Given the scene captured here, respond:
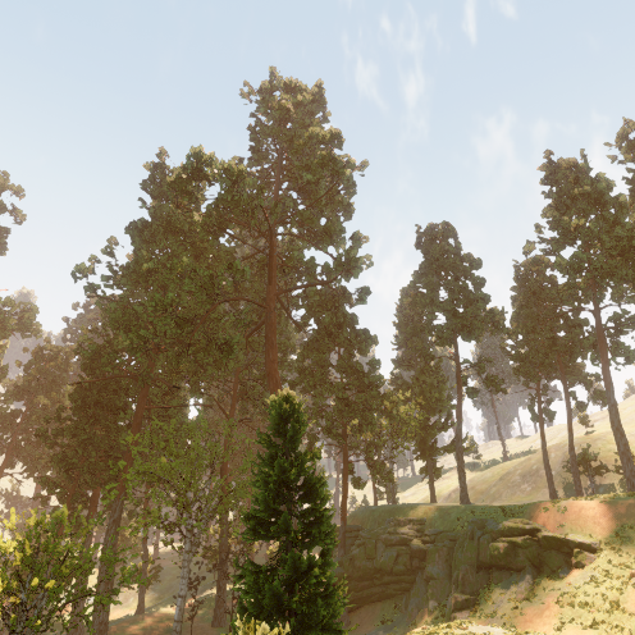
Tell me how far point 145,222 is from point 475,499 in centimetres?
5327

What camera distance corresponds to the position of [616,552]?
22558 mm

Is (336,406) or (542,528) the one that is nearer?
(542,528)

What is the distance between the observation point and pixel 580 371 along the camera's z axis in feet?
140

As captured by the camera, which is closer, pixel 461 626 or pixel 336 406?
pixel 461 626

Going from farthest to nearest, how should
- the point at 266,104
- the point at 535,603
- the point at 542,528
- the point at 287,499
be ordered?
1. the point at 266,104
2. the point at 542,528
3. the point at 535,603
4. the point at 287,499

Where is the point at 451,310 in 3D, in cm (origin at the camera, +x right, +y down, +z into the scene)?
(1351, -73, 4016)

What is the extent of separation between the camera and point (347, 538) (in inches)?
1501

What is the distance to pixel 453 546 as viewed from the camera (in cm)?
3177

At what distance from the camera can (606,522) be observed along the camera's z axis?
970 inches

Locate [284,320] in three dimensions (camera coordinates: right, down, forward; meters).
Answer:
(-3.44, 0.32, 45.64)

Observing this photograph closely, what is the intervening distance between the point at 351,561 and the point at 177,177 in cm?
3465

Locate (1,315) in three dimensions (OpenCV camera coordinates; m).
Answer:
(-40.82, -0.30, 56.60)

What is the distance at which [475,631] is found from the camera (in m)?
17.9

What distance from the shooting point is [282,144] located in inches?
1685

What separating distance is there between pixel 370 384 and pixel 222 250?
1970cm

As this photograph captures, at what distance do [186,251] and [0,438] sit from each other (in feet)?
110

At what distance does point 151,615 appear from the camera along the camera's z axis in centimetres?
3878

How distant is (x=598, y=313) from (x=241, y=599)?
33.9 meters

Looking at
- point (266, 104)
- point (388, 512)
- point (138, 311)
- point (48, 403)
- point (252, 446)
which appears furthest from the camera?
point (252, 446)

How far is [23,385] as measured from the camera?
52840 mm

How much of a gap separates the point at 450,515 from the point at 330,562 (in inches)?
879

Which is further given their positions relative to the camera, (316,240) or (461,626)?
(316,240)
